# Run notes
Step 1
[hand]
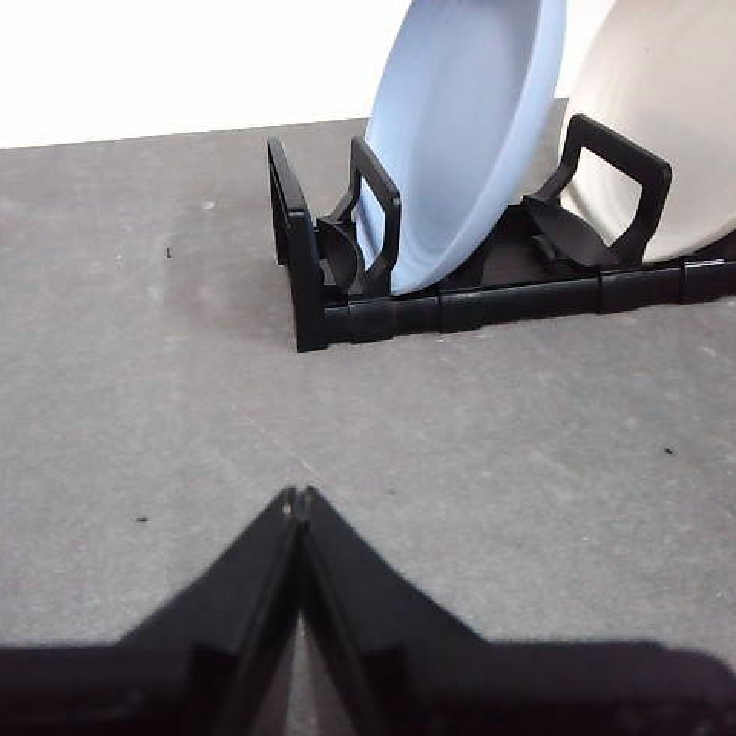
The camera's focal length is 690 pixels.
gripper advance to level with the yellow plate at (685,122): 326 millimeters.
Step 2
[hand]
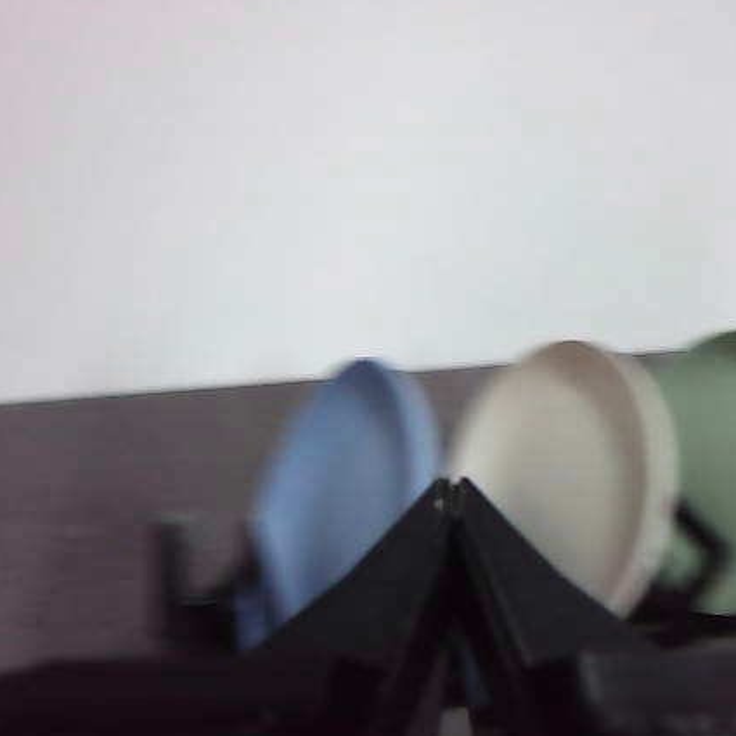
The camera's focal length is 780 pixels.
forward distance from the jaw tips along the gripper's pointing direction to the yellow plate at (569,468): 356 millimeters.
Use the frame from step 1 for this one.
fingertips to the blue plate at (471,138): 305 millimeters.
